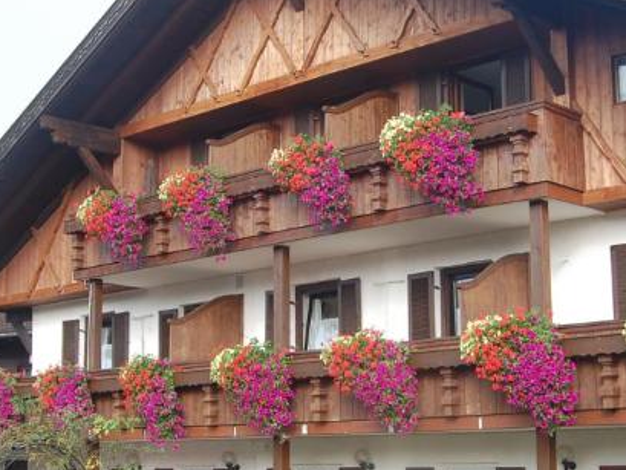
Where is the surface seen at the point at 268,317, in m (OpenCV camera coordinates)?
(-0.75, 1.40, 22.58)

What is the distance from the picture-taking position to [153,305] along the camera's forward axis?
2506 cm

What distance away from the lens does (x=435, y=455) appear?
19.4 metres

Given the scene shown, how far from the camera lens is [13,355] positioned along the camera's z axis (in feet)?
103

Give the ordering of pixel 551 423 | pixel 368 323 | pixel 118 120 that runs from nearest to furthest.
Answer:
pixel 551 423, pixel 368 323, pixel 118 120

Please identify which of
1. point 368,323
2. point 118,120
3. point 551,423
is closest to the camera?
point 551,423

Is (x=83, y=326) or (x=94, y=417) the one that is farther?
(x=83, y=326)

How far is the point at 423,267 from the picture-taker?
20032 millimetres

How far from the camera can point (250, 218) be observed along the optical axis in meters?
20.8

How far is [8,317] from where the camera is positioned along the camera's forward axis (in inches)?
1116

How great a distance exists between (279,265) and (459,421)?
442 centimetres

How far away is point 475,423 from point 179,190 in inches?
267

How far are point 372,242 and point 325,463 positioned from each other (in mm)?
3616

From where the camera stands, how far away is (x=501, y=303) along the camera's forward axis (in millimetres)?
17901

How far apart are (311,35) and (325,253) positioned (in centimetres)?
344

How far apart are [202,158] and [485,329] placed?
8.74 metres

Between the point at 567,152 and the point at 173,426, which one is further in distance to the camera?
the point at 173,426

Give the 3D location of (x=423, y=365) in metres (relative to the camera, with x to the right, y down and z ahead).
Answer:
(1.46, 1.72, 17.68)

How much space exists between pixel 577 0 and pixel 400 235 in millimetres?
4257

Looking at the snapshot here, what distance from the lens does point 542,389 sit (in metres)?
16.1

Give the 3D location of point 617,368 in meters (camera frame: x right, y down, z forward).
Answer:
(3.61, 1.58, 15.85)

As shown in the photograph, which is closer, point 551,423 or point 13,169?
point 551,423

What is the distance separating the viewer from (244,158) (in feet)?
72.8
